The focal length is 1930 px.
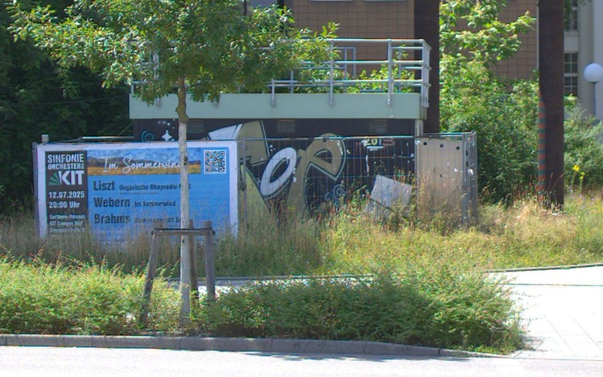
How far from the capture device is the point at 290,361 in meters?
19.0

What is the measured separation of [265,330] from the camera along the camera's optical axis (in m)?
20.5

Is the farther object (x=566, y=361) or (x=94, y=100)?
(x=94, y=100)

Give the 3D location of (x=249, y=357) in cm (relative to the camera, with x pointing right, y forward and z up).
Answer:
(-53, 1947, -170)

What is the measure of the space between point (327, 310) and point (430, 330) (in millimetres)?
1100

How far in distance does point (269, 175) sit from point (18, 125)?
9.18 meters

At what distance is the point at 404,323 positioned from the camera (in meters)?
19.9

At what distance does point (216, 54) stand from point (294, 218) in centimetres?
996

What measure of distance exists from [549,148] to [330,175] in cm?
1078

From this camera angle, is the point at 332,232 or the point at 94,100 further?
the point at 94,100

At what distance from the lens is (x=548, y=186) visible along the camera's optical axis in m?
41.0

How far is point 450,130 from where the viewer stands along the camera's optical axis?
1467 inches

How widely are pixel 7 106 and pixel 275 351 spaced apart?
2042cm

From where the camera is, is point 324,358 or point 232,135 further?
point 232,135

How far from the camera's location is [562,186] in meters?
37.1

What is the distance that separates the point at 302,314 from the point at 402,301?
1052 millimetres

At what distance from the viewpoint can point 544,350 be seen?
65.1ft

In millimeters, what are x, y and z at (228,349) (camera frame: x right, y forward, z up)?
(-761, 20059, -1671)

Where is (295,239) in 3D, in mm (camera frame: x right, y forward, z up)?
(-96, 29086, -764)

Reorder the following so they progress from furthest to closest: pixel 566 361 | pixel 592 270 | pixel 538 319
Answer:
pixel 592 270
pixel 538 319
pixel 566 361

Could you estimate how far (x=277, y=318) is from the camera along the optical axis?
20.3 meters

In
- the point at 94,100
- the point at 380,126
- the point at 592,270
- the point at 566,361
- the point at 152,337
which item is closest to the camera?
the point at 566,361

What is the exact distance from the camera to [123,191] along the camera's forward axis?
3078 centimetres
